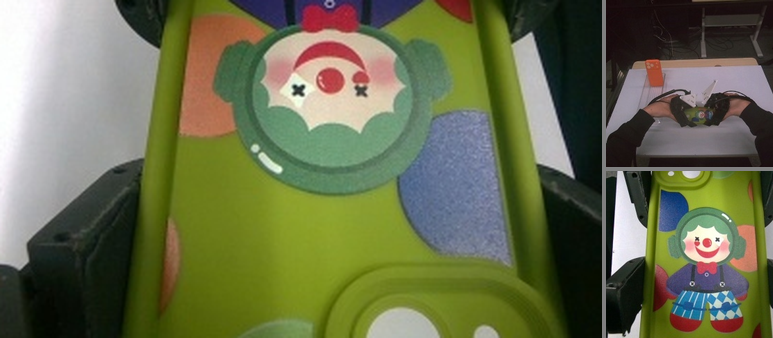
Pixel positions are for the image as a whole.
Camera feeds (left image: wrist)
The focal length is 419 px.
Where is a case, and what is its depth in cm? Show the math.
Location: (336, 211)
Edge pixels: (147, 152), (533, 152)
Span in the image = 533 − 147 = 386 px
Physical span ≈ 6.7 cm
Distance = focal length × physical span ÷ span in the image = 419 × 6.7 ÷ 386 = 7.3 cm
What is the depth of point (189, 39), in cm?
8.7
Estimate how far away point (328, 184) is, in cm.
7.6
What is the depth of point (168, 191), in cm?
7.1
